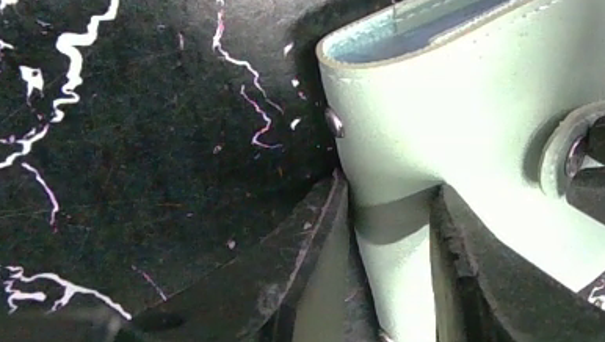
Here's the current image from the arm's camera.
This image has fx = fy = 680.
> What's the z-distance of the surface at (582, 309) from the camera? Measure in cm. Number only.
7.5
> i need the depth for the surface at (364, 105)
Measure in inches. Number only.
4.9
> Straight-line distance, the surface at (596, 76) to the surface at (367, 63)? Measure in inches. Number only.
2.3
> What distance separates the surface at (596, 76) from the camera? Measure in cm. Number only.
14.5
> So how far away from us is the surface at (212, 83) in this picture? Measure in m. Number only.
0.124
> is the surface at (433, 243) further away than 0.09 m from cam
yes
